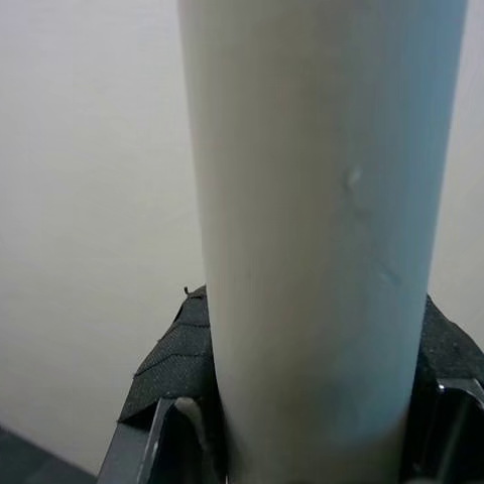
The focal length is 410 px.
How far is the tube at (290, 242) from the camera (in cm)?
5.9
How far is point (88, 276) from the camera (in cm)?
42.6
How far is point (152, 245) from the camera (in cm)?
41.4
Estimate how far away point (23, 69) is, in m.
0.388
